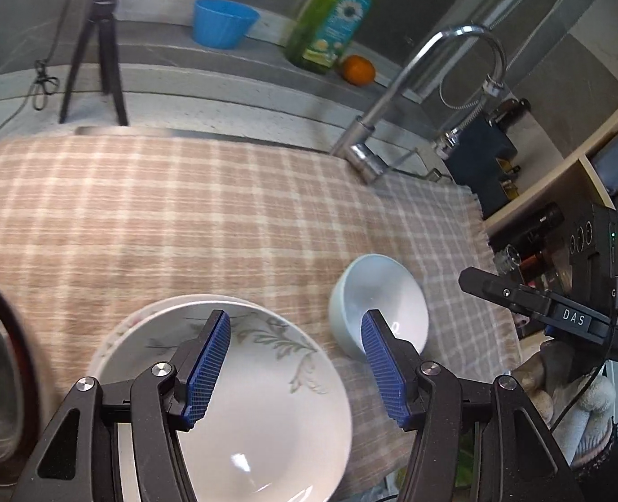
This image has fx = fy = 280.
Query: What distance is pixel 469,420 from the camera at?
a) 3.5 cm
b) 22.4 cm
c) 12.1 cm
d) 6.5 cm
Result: d
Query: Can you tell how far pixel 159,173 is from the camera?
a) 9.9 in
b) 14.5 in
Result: a
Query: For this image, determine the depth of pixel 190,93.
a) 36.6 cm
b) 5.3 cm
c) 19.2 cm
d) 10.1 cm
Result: a
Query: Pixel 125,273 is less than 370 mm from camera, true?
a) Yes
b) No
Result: a
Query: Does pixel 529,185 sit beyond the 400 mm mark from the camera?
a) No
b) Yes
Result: b
